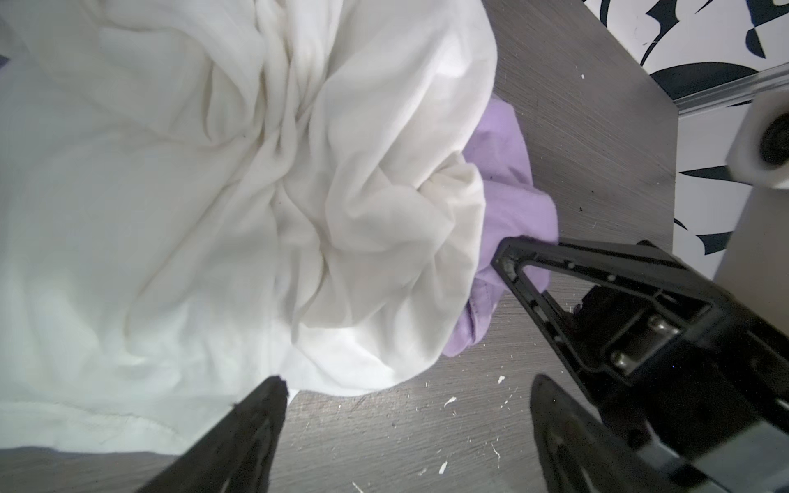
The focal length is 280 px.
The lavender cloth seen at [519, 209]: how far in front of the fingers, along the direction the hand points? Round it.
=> Roughly 6 cm ahead of the tips.
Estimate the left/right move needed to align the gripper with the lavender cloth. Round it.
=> About 6 cm right, I think.
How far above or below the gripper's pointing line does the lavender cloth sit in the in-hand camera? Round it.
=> Jog 4 cm up.
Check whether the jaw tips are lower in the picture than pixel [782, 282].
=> Yes.
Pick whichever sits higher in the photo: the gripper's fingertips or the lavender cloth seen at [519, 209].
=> In the photo, the lavender cloth seen at [519, 209] appears higher than the gripper's fingertips.
